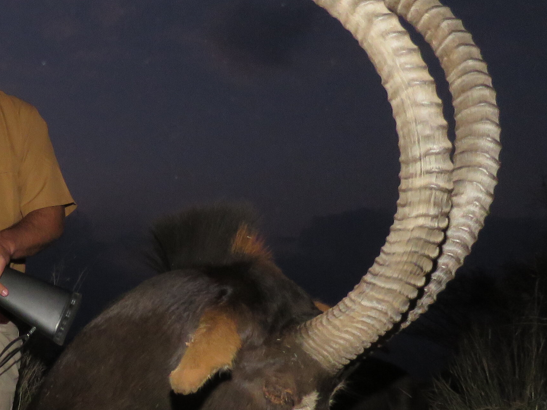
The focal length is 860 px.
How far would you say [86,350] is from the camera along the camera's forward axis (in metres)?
3.42

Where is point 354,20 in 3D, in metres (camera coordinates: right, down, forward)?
(0.23, -0.56, 2.72)

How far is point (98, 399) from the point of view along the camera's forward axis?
329cm

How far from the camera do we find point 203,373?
2.67 meters

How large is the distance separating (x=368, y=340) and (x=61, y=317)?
1.62m

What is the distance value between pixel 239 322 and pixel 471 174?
93 centimetres

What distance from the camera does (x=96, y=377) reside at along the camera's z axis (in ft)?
10.9

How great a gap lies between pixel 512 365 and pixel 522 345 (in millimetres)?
331

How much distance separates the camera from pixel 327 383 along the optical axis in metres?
3.02

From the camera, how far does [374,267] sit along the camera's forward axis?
2.85 metres

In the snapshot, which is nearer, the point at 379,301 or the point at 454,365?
the point at 379,301

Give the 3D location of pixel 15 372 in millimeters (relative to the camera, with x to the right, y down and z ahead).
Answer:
(-1379, 901, 4438)

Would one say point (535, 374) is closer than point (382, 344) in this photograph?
No

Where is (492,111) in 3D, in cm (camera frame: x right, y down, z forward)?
(71, -31, 308)

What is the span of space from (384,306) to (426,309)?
221 millimetres

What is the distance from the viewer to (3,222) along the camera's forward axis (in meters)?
4.55

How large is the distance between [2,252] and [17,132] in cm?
101

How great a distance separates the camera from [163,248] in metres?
4.09

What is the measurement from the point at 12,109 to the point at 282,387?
2.60m

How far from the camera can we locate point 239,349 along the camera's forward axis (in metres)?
2.96
